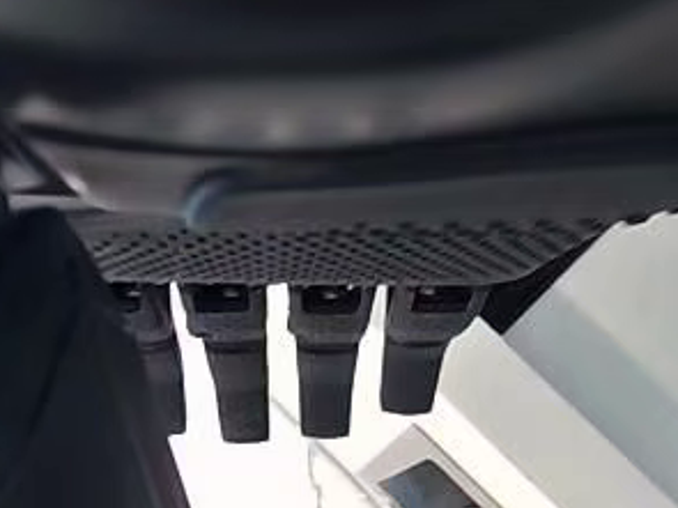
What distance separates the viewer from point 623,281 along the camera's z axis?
35.5 cm

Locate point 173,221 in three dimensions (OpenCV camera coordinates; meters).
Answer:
(-0.017, -0.003, 0.071)

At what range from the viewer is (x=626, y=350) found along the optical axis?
1.107ft

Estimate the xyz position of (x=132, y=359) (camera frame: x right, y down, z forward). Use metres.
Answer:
(-0.018, 0.009, 0.059)

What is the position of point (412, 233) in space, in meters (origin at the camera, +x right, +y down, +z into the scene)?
(0.008, -0.002, 0.076)

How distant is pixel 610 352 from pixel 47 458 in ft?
1.070

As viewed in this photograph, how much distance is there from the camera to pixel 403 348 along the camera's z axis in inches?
6.37

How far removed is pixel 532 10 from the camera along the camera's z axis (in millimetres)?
50

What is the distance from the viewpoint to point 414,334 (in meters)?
0.154

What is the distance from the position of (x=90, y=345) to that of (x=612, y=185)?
0.146 ft

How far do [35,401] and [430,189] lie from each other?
0.036 m

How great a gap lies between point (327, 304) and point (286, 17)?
10.2cm

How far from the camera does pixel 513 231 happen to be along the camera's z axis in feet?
0.254

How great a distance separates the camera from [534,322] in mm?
341

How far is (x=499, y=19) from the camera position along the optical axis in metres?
0.050

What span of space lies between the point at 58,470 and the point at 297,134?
0.031 meters

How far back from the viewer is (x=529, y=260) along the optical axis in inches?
3.52
